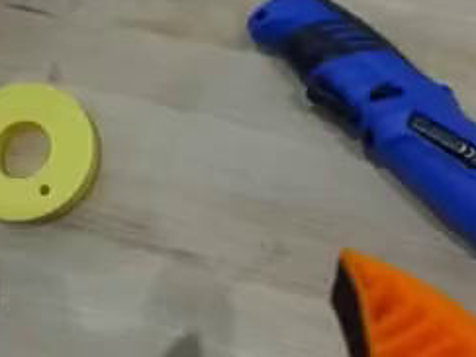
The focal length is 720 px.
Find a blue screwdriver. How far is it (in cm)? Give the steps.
Pixel: (394, 108)
Edges: (394, 174), (460, 104)
Apparent size = √((460 − 394)² + (174 − 104)²) = 96 px
Real size ≈ 5.1 cm
Distance from the camera = focal length × real size / apparent size = 720 × 5.1 / 96 = 38.2 cm
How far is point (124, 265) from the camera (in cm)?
42.8
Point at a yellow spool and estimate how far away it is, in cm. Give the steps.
Pixel: (32, 199)
Edges: (25, 85), (25, 220)
Apparent size = 220 − 85 = 135 px
Real size ≈ 8.6 cm
Distance from the camera = focal length × real size / apparent size = 720 × 8.6 / 135 = 45.9 cm
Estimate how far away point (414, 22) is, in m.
0.434
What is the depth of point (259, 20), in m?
0.419
